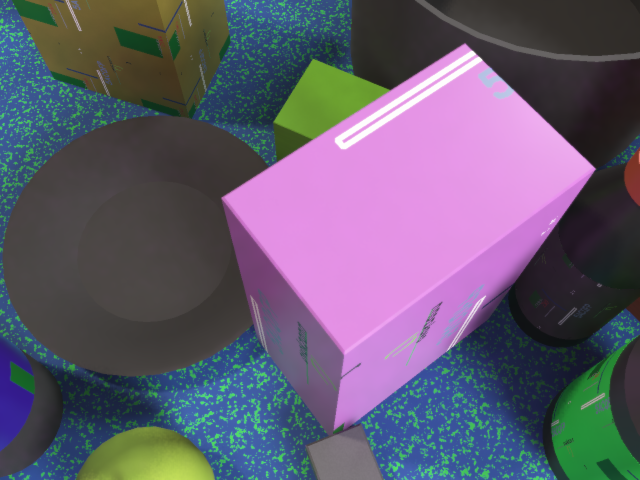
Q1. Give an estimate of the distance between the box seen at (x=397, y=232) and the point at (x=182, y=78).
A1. 8.6 inches.

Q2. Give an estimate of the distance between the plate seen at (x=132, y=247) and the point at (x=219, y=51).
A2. 5.3 inches.

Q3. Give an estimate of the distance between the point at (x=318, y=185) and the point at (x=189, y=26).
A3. 7.6 inches.

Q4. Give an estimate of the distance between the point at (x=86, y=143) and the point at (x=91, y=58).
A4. 1.9 inches.

